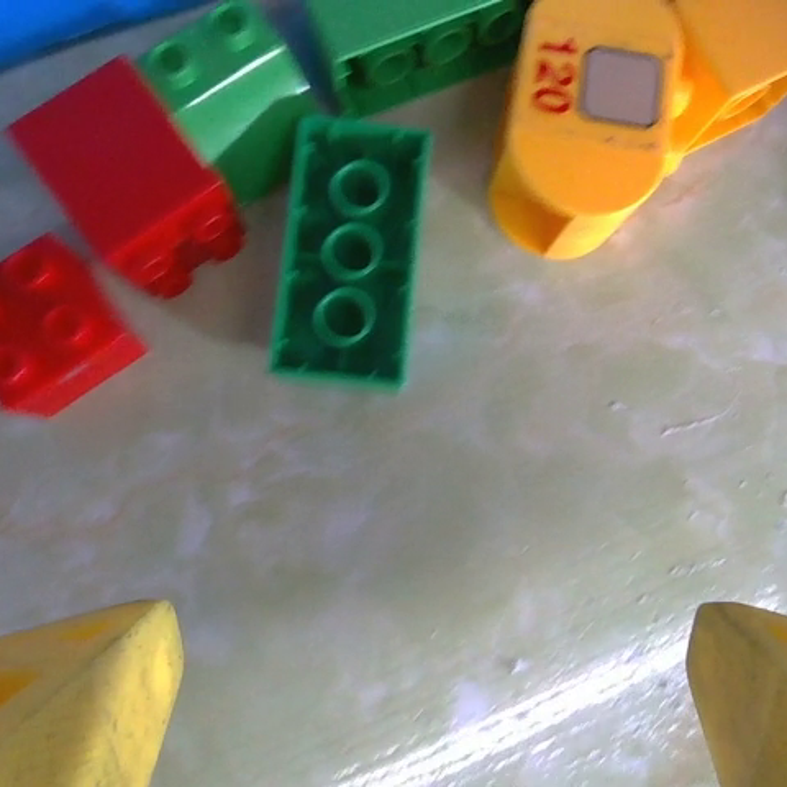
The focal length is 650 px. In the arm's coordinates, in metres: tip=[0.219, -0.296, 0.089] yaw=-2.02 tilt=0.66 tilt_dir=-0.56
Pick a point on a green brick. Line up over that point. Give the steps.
Green brick: at (348, 250)
Where the gripper would land: (408, 548)
Gap right in the picture ≈ -0.017 m
Gap up in the picture ≈ 0.073 m
Picture right, in the arm's axes = (cos(yaw), sin(yaw)) = (cos(-2.02), sin(-2.02)) = (-0.434, -0.901)
Picture up, in the arm's axes = (-sin(yaw), cos(yaw)) = (0.901, -0.434)
Move = gap right × picture right + gap up × picture up = -0.017 × (-0.434, -0.901) + 0.073 × (0.901, -0.434) = (0.073, -0.016) m
New position = tip + move = (0.219, -0.296) + (0.073, -0.016) = (0.292, -0.312) m
Distance to move = √(0.073² + (-0.016)²) = 0.075 m
Lined up before moving (within 0.02 m)? 0.075 ≥ 0.02, so no
